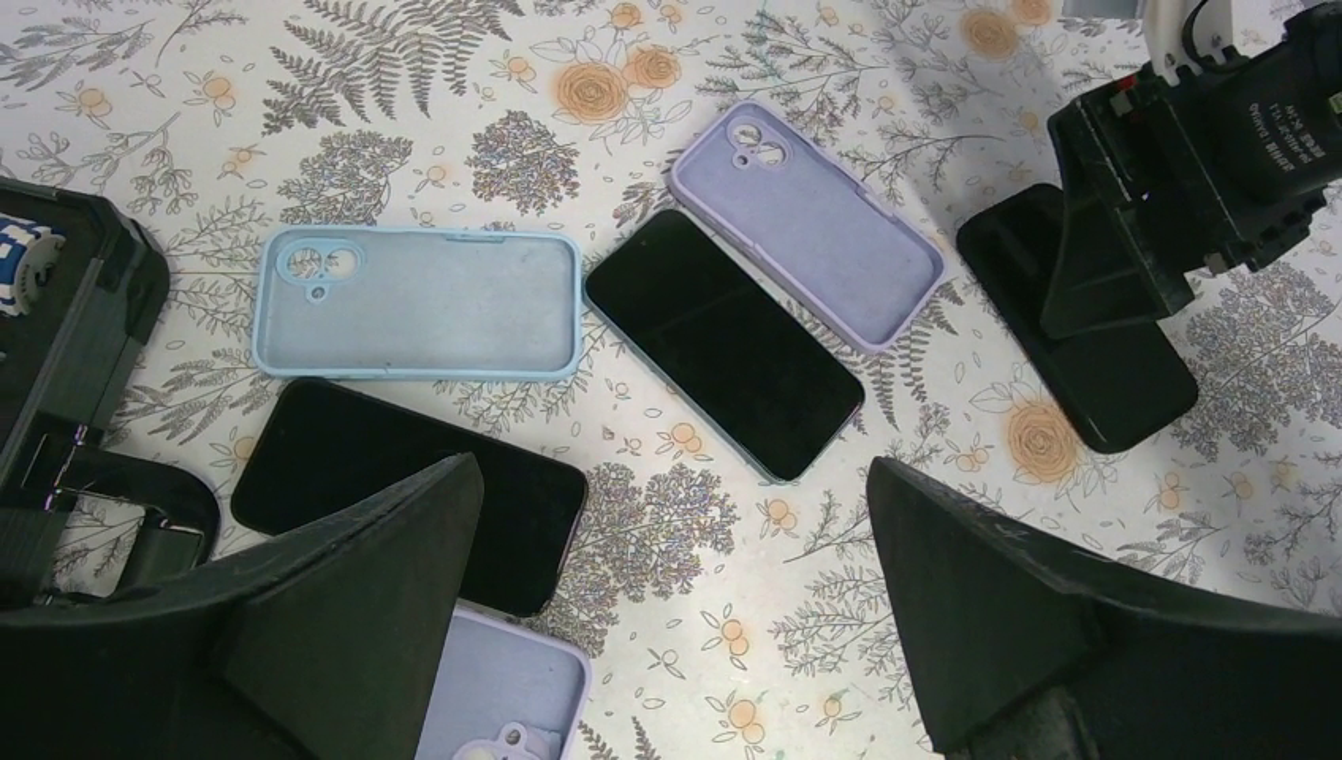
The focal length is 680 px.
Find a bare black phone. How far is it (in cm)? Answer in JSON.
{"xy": [724, 342], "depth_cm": 34.6}
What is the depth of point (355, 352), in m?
0.32
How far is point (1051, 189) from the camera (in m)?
0.40
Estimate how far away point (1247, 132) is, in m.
0.26
